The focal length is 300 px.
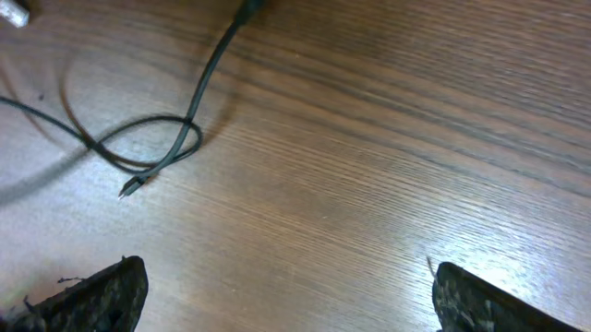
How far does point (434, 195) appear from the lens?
158 millimetres

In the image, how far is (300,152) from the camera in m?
0.169

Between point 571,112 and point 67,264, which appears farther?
point 67,264

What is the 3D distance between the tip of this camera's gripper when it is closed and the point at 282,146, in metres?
0.089

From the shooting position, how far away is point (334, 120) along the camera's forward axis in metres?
0.158

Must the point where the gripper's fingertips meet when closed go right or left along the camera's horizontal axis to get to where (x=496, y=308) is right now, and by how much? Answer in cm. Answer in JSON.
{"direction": "right", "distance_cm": 4.6}

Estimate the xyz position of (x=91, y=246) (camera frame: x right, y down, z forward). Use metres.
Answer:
(-0.166, 0.068, 0.245)

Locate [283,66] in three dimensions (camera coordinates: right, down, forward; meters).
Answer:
(-0.005, -0.051, 0.155)

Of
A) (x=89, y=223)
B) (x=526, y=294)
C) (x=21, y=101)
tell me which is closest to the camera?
(x=526, y=294)

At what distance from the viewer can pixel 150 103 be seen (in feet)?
0.599

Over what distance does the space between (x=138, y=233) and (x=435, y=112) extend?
0.218 meters

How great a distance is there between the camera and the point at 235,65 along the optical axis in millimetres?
161

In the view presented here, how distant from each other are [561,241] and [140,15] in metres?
0.252

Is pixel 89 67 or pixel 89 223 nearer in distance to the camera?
pixel 89 67

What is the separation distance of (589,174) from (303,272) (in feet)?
0.520

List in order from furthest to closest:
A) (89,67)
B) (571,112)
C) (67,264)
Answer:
(67,264) > (89,67) > (571,112)

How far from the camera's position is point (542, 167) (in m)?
0.140

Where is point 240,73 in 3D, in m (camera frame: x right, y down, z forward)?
(-0.028, -0.049, 0.162)

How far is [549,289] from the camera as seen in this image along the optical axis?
0.160 m

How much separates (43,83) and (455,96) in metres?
0.250

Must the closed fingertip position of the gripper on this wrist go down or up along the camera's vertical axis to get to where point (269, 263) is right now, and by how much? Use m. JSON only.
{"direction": "down", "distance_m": 0.032}

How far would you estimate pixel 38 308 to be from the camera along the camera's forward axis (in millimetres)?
61

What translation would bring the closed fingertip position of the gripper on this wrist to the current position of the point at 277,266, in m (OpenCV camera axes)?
(-0.010, 0.034, 0.108)

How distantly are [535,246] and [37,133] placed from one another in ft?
1.064

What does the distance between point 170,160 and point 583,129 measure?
21.6cm

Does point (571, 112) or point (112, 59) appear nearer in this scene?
point (571, 112)

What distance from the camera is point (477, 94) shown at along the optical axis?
0.448 ft
